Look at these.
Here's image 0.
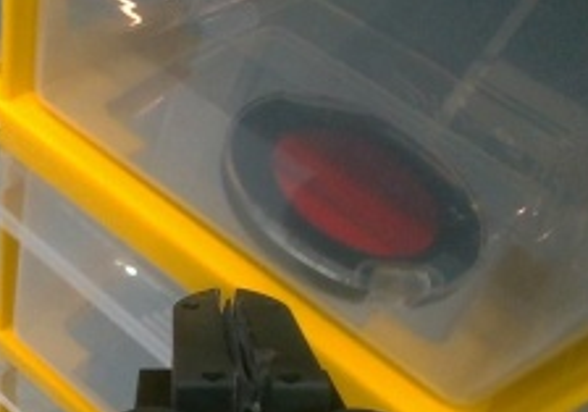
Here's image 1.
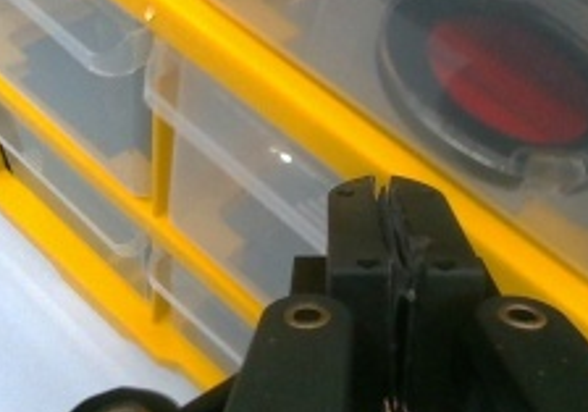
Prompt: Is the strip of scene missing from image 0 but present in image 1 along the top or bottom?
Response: bottom

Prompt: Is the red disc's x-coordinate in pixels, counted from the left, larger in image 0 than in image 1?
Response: no

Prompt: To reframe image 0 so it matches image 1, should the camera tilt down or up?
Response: down

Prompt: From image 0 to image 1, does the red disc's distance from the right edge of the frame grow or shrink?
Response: shrink

